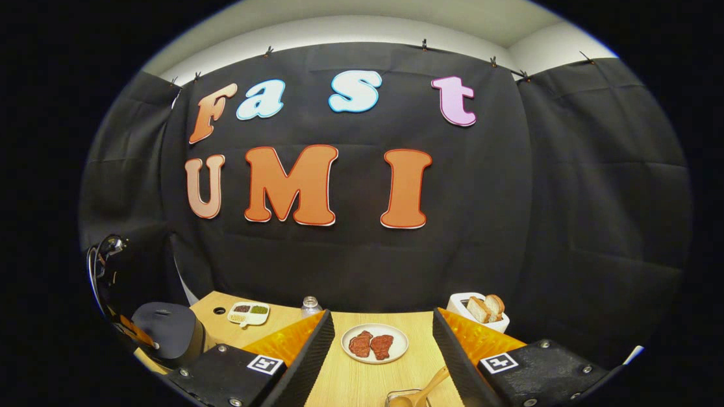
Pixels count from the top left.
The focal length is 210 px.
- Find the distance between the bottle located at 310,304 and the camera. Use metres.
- 0.46 m
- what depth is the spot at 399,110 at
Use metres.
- 0.66 m
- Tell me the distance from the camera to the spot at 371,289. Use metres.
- 0.71 m
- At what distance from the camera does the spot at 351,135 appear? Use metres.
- 0.67 m
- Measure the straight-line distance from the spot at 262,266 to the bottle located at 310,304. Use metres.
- 0.36 m
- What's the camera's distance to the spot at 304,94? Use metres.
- 0.66 m
